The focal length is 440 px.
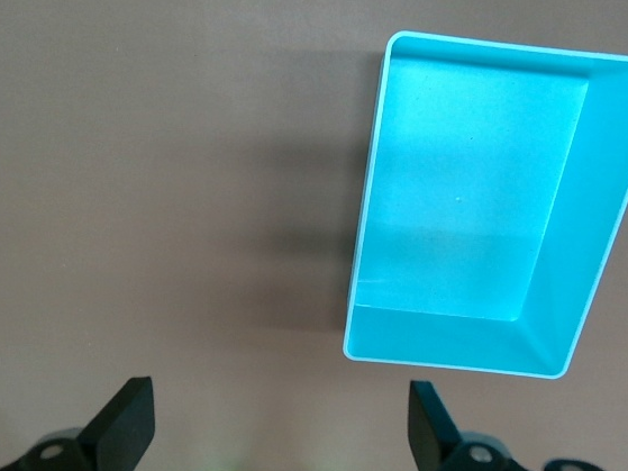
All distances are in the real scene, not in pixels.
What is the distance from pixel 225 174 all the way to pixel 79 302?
0.26 metres

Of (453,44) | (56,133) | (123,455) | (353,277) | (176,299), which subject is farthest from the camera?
(176,299)

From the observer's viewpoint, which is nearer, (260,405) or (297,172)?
(297,172)

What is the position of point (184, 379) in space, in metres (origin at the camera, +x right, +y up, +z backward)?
(-0.177, -0.197, -0.594)

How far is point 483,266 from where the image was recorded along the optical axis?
527 millimetres

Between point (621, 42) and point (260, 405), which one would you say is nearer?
point (621, 42)

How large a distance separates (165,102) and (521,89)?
0.38m

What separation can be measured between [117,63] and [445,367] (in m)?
0.47

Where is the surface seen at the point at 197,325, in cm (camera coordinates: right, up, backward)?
(-15.2, -11.7, -56.5)

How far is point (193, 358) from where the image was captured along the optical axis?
582 millimetres

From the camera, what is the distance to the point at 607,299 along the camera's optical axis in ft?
1.77

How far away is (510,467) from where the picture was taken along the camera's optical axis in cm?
10.5

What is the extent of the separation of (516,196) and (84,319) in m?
0.56

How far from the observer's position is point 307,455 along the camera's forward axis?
0.64 m

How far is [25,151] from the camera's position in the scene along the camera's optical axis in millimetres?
494

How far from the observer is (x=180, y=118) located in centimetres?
47.8

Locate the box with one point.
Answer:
(363, 243)

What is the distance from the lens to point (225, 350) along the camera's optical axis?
1.891ft
